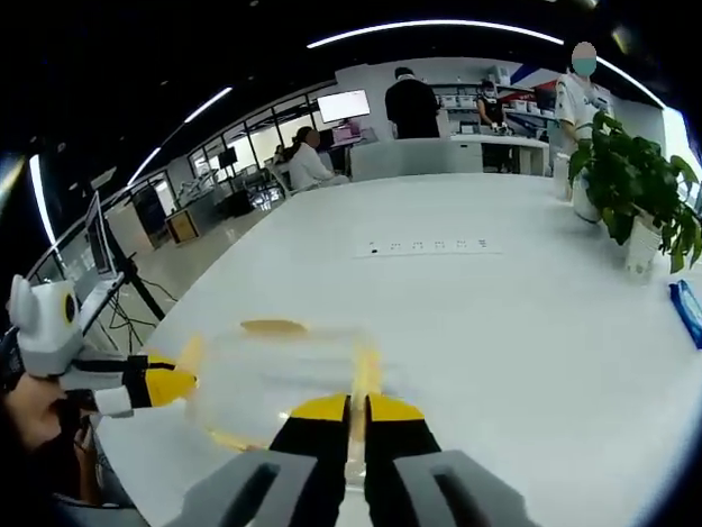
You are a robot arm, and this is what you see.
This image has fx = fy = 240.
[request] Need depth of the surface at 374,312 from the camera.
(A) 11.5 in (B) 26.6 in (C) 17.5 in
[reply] (A)
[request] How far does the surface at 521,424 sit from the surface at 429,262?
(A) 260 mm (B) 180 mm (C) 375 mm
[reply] (A)
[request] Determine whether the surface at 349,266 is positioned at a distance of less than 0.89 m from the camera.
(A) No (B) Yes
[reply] (B)
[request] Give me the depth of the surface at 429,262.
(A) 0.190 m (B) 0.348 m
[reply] (B)
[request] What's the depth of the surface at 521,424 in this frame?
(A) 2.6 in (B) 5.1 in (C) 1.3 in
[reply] (B)
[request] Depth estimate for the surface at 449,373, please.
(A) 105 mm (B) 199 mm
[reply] (B)
